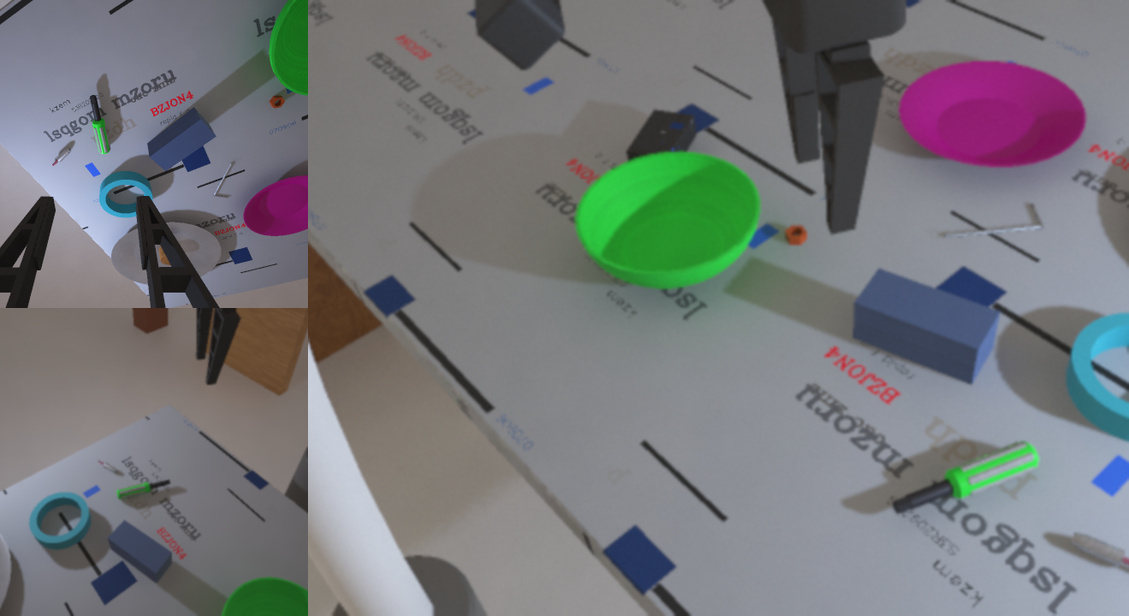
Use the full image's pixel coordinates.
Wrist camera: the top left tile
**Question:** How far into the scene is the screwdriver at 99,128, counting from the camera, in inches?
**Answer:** Approximately 15.1 inches.

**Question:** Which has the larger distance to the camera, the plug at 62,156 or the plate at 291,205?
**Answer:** That's the plate.

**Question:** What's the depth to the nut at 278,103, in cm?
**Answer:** Depth: 41.7 centimeters.

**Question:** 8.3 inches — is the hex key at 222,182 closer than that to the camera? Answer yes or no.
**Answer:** No

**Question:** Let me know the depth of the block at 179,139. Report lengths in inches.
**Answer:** 15.4 inches.

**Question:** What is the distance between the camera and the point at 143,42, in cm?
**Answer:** I'd estimate 34.1 centimeters.

